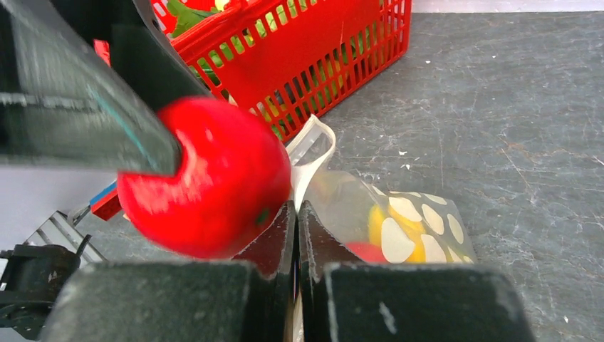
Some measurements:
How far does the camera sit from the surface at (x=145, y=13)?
16.7cm
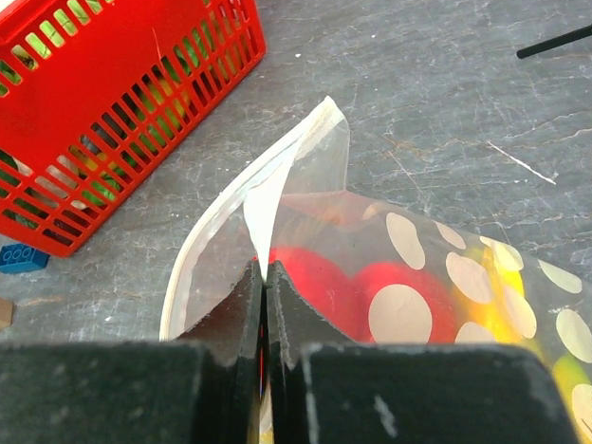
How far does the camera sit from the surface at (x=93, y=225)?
46.8cm
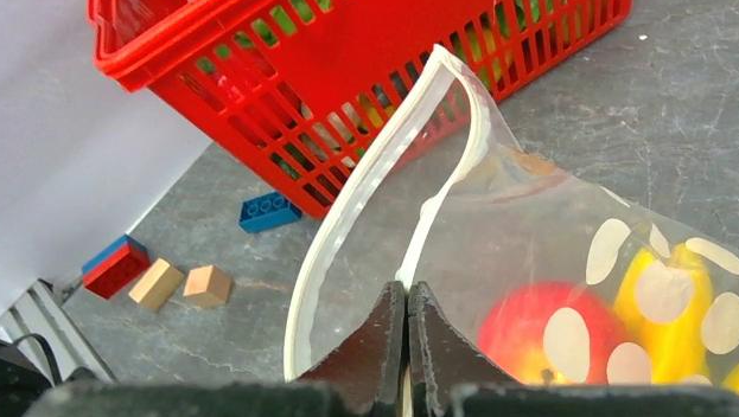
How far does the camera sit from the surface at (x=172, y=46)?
33.4cm
